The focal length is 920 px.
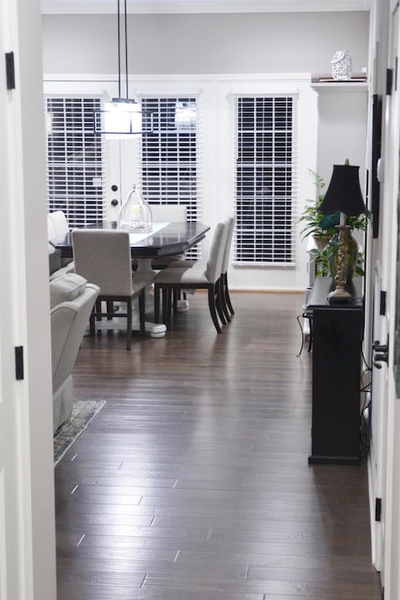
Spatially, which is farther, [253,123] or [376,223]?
[253,123]

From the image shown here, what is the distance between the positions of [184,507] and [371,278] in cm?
209

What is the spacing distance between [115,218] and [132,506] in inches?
275

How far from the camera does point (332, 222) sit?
562 centimetres

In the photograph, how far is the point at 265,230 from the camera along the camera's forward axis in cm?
1086

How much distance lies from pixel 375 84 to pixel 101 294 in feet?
11.4

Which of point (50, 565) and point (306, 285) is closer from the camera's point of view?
point (50, 565)

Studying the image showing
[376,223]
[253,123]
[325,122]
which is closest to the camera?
[376,223]

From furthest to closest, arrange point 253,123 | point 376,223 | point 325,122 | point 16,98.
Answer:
point 253,123, point 325,122, point 376,223, point 16,98

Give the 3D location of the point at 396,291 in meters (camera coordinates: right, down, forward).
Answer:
(0.57, -0.03, 2.67)

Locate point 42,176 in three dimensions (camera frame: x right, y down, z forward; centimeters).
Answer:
(-47, -37, 277)

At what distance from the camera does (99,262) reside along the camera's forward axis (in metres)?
7.87

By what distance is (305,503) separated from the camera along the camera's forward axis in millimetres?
4467

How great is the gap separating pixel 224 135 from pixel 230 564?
7.57 meters

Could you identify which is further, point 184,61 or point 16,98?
point 184,61

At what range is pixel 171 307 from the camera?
950 centimetres

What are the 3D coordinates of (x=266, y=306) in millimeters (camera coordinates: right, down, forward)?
(724, 66, 10036)

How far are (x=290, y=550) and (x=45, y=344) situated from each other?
5.59 ft

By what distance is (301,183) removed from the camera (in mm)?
10682

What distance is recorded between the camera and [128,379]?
22.7 ft

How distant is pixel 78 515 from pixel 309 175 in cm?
699

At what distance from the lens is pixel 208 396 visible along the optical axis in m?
6.44

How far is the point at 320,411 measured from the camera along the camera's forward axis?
4950 millimetres
